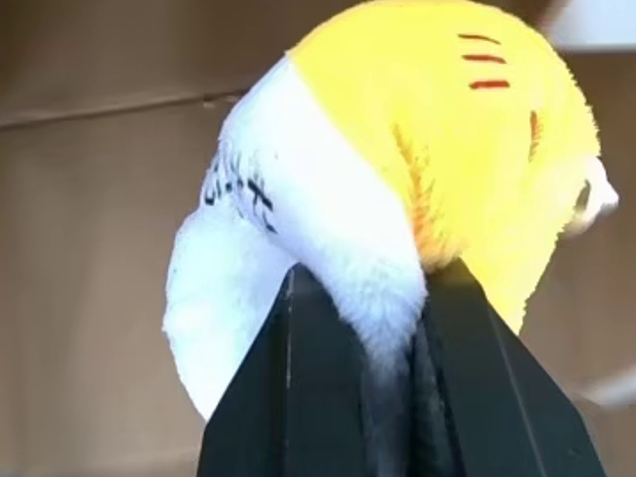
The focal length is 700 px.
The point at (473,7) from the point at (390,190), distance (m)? Best guess: 0.034 meters.
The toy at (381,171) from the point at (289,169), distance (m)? Best guess: 0.011 meters.
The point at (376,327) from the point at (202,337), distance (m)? Best guess: 0.039 meters.
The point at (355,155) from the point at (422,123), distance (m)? Best guess: 0.010 meters.
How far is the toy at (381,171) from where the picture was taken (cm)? About 7.9 centimeters from the camera.
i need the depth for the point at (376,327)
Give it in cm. About 7.5 centimeters from the camera.
